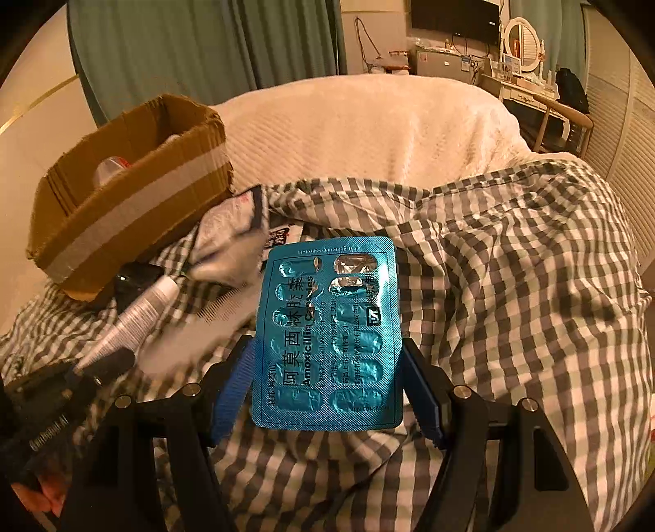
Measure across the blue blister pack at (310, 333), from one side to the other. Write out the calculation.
Actual span ≈ 6.7 cm
Edge pixels: (256, 333), (400, 333)
Span in pixels = 400 - 256 = 144 px
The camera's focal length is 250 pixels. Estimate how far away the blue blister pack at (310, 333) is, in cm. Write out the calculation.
Distance from the camera = focal length × actual span / span in pixels = 250 × 6.7 / 144 = 11.6 cm
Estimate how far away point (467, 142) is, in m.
0.32
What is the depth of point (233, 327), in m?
0.21
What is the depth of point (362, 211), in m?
0.24
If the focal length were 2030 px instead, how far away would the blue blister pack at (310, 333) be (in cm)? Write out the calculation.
Distance from the camera = focal length × actual span / span in pixels = 2030 × 6.7 / 144 = 94.5 cm
